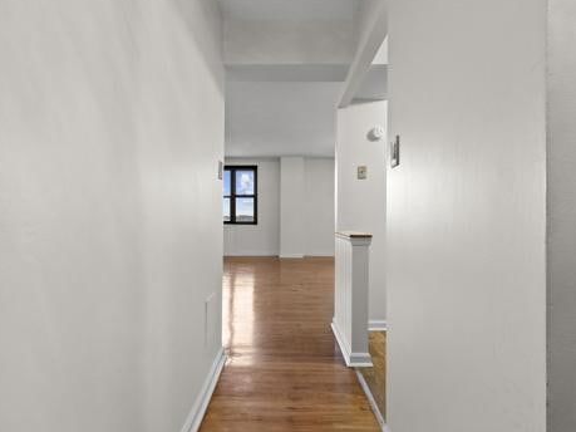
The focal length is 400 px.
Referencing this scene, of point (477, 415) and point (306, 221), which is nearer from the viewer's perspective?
point (477, 415)

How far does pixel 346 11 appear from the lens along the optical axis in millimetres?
2913

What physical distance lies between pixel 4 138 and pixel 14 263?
8.4 inches

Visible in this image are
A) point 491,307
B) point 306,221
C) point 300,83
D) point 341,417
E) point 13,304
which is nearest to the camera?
point 13,304

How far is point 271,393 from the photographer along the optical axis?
8.14ft

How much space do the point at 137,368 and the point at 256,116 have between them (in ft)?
16.9

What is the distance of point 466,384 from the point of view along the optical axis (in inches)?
40.9

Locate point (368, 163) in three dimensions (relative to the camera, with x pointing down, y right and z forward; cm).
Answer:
(-51, 78, 394)

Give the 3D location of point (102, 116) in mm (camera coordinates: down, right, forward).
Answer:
(-255, -477, 1037)

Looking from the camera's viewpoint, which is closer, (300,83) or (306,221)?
(300,83)

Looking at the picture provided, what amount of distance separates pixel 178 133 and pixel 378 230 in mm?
2587

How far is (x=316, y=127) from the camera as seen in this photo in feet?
22.4

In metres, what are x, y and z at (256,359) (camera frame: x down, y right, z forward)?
(1.10, -0.24, 3.06)

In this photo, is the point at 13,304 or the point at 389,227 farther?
the point at 389,227

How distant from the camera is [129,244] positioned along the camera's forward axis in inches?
48.3

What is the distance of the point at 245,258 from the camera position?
10.7 meters

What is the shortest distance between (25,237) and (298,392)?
7.00ft

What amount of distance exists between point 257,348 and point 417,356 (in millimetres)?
2091

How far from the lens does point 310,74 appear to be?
10.9ft

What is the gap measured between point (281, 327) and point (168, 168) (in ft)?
8.83

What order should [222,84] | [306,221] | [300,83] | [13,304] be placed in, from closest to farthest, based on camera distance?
[13,304] → [222,84] → [300,83] → [306,221]

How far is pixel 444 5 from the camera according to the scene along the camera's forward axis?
3.94 ft

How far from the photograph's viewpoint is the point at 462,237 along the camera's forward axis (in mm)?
1070
